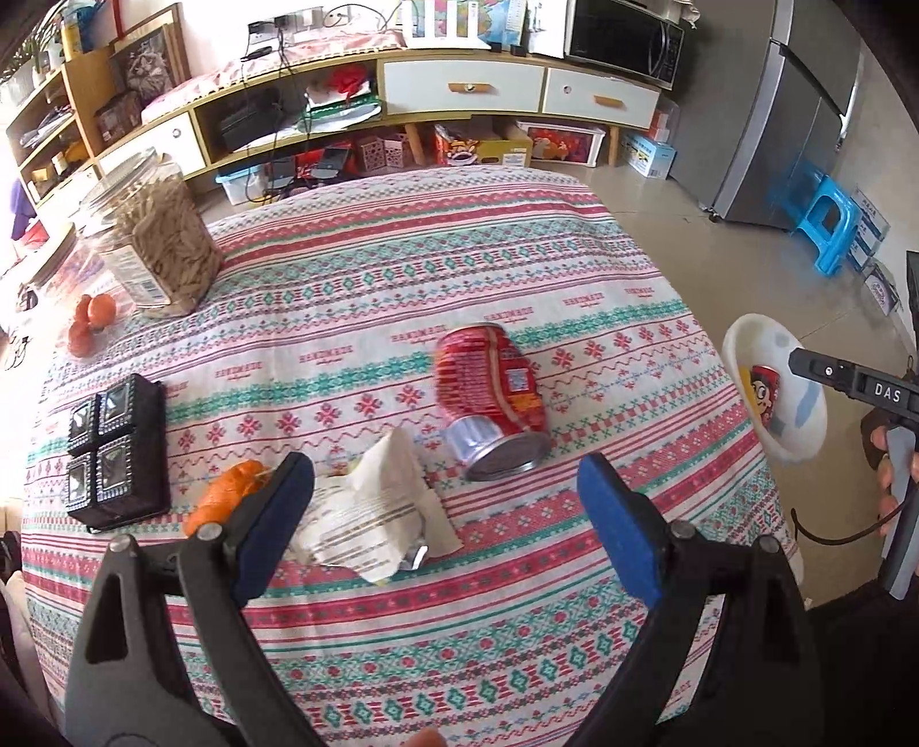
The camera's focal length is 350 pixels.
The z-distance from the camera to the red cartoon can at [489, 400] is 19.7 cm.
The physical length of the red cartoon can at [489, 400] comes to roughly 8.8 cm.
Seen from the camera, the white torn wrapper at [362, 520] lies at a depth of 16.7 cm.
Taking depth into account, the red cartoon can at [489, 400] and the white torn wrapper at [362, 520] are 9.6 cm apart.
